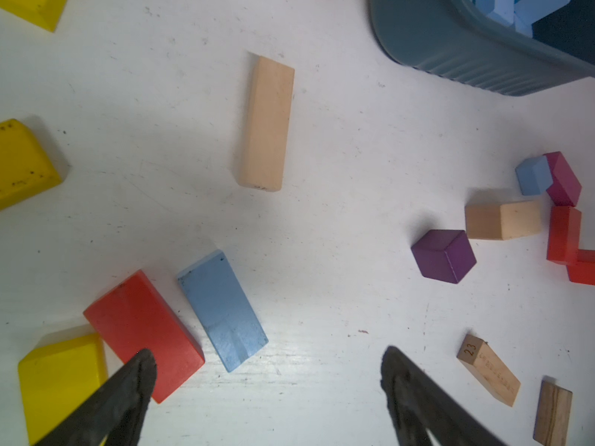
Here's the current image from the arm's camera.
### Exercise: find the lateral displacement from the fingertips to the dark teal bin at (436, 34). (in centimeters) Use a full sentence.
The side-to-side move that centers the gripper on the dark teal bin is 11.4 cm right.

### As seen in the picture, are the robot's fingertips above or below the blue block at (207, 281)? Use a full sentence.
The robot's fingertips appear below the blue block at (207, 281) in the picture.

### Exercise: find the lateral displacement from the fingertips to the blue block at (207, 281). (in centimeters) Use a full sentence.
The side-to-side move that centers the gripper on the blue block at (207, 281) is 3.5 cm left.

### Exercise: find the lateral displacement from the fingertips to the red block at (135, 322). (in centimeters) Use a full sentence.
The side-to-side move that centers the gripper on the red block at (135, 322) is 6.8 cm left.

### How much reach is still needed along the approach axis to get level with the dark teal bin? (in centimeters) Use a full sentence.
The dark teal bin lies ahead of the gripper tips, along the gripper axis, by 14.3 cm.

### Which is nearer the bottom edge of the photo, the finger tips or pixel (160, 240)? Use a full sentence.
The finger tips are nearer the bottom of the photo than pixel (160, 240).

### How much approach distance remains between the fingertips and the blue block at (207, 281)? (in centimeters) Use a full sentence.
The remaining forward travel before the fingers are even with the blue block at (207, 281) is 4.8 cm.

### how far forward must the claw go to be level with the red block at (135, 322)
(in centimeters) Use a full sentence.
To be level with the red block at (135, 322), the gripper must still advance 3.0 cm.

